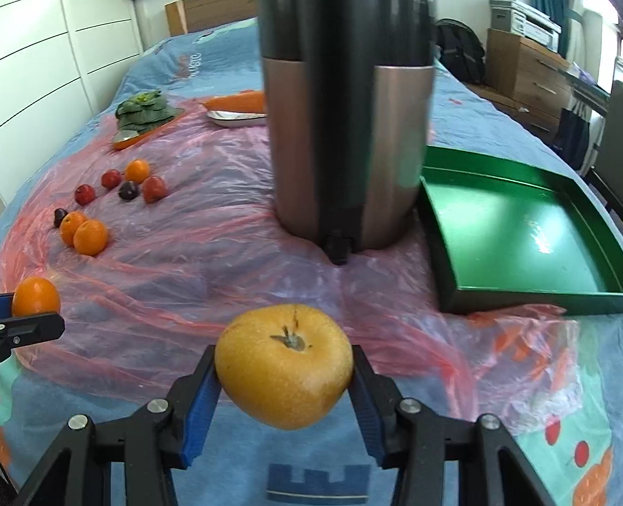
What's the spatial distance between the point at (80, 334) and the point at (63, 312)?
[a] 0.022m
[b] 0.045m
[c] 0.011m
[b]
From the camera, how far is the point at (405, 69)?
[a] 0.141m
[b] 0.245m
[a]
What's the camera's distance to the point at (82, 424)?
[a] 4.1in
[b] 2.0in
[b]
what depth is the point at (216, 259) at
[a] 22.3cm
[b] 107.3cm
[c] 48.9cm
[a]
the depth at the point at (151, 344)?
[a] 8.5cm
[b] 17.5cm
[b]
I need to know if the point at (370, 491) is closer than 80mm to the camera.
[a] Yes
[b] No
[b]
